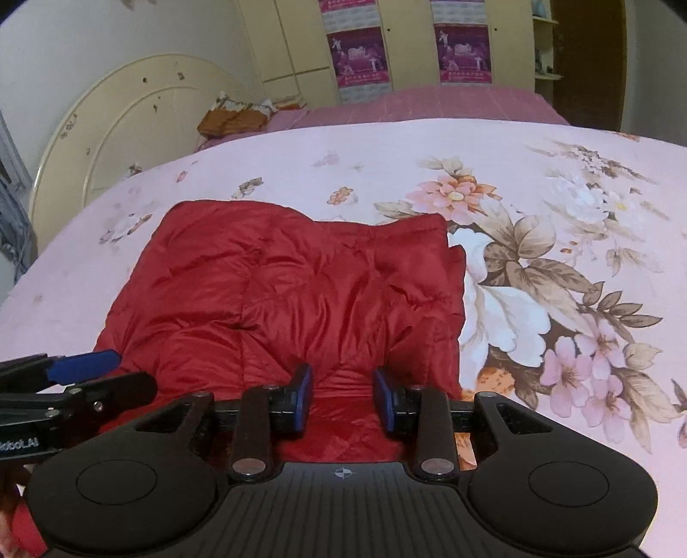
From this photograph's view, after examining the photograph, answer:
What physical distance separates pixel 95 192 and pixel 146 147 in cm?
35.6

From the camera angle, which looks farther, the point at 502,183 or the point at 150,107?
the point at 150,107

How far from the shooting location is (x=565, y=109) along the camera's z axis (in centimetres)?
183.0

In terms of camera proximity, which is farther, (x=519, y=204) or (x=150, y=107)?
(x=150, y=107)

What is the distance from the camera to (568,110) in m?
1.825

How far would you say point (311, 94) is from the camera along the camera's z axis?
2.067 metres

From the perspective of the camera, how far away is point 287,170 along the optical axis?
1.349 ft

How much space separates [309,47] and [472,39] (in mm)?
1155

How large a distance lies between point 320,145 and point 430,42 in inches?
78.95

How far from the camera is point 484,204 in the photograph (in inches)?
10.88

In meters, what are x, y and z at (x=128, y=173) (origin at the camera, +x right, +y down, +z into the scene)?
(-0.925, -0.537, 1.045)

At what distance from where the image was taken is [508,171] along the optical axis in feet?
1.030

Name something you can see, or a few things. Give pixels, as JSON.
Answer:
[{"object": "red padded jacket", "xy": [301, 292]}]

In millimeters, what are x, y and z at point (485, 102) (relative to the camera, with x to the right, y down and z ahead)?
(687, -985, 1268)

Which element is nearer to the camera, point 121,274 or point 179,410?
point 179,410

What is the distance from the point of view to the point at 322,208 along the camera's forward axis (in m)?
0.326

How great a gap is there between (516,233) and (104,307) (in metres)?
0.427

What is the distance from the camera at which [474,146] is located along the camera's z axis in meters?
0.370
